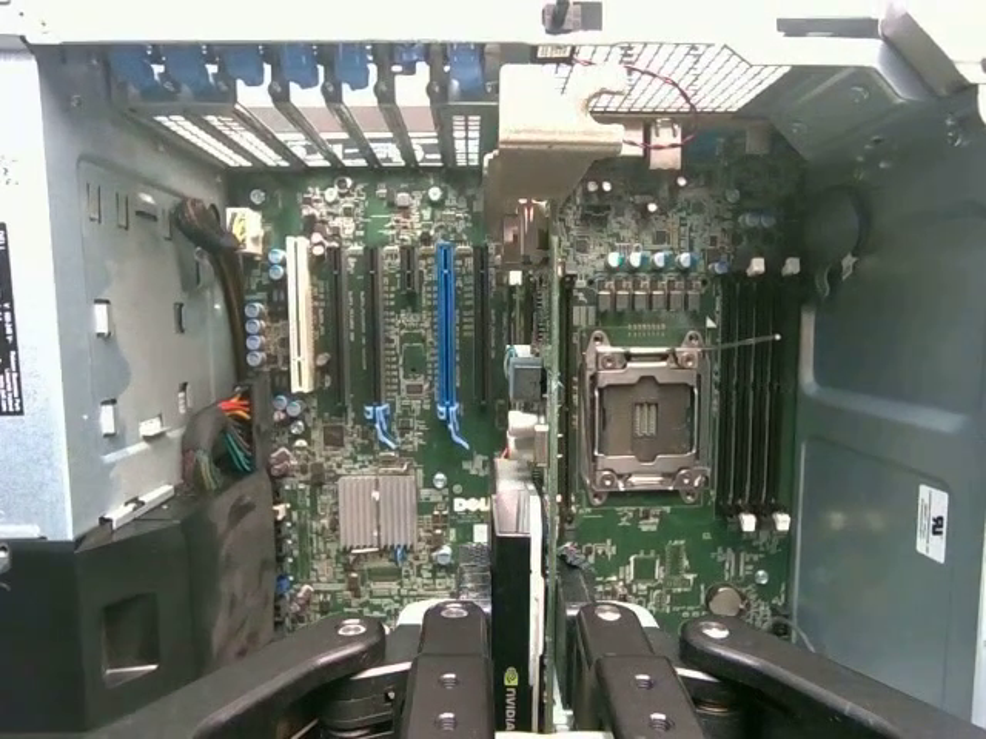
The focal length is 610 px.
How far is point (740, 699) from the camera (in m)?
0.094
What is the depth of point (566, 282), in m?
0.340
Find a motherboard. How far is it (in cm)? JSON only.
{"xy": [416, 342], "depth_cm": 35.0}
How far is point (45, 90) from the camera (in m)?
0.199
